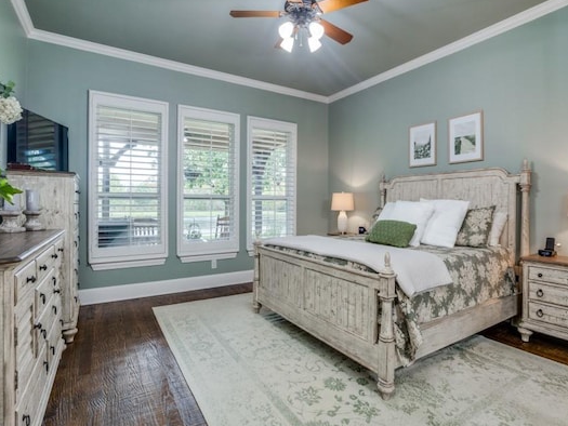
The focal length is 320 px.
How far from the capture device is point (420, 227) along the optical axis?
3200 millimetres

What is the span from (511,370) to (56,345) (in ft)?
10.8

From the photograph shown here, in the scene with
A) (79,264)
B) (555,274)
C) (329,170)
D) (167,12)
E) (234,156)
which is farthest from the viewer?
(329,170)

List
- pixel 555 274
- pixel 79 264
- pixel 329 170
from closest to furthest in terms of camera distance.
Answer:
1. pixel 555 274
2. pixel 79 264
3. pixel 329 170

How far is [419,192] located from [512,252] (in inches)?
48.1

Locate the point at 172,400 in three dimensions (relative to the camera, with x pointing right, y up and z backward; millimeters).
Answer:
(-682, -1157, -2032)

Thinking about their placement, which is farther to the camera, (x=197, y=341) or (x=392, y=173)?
(x=392, y=173)

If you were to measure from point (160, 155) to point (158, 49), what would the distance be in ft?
4.09

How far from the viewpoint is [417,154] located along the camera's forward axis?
4.06 meters

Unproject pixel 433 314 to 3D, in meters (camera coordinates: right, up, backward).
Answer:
(1.04, -0.70, -2.20)

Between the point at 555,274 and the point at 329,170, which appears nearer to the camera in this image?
the point at 555,274

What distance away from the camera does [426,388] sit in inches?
81.0

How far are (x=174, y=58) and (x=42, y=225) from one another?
8.44ft

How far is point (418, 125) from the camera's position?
404 cm

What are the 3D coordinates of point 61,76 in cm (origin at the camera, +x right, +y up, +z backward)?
(-247, 153, -369)

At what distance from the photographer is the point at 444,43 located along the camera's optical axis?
3.57 meters

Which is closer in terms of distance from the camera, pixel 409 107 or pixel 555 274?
pixel 555 274

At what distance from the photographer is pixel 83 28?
3.45 meters

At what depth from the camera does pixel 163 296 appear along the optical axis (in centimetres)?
417

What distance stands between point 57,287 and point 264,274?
5.68 feet

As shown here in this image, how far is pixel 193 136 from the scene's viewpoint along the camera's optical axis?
175 inches

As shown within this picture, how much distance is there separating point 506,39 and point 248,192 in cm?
358

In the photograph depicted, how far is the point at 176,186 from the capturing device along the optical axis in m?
4.32
